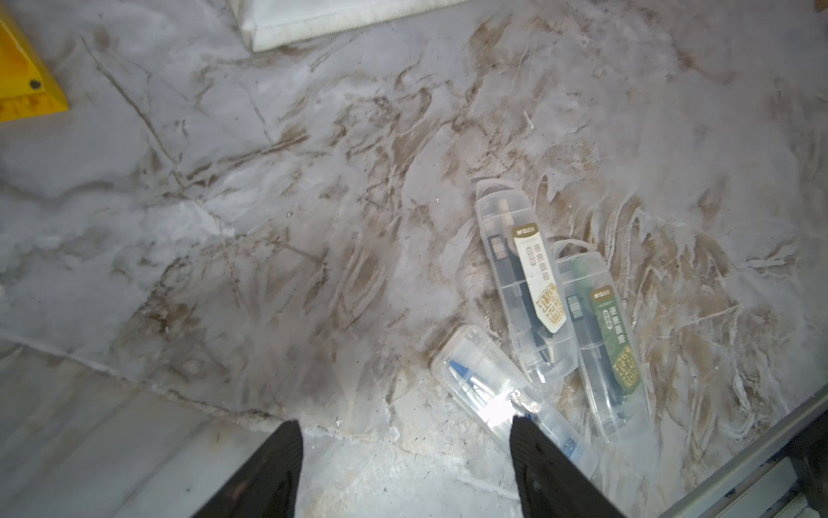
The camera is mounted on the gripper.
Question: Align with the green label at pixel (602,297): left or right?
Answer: Right!

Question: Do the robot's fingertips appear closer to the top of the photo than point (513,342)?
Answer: No.

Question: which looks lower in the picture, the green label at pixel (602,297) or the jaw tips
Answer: The jaw tips are lower in the picture.

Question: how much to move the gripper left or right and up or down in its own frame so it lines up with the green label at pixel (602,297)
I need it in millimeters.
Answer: Move 141 mm right and 25 mm down.

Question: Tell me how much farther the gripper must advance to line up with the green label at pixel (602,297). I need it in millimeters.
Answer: 118 mm in the pointing direction.

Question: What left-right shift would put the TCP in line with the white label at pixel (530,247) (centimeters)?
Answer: It comes to 9 cm right.

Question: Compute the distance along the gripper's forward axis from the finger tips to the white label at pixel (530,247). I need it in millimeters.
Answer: 129 mm in the pointing direction.

